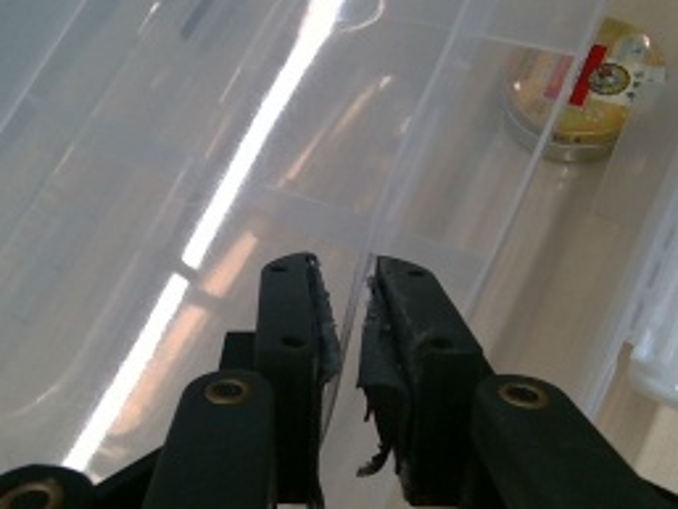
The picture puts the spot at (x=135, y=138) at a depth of 321 millimeters.
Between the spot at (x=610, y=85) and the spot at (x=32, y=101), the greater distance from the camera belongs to the spot at (x=32, y=101).
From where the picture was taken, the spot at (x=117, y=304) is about 289 millimeters away.
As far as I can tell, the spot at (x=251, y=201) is 302 millimeters from the camera.
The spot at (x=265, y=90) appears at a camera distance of 324 millimeters.
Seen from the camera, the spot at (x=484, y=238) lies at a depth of 285 millimeters.
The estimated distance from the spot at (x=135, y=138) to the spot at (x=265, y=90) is 78 millimeters.
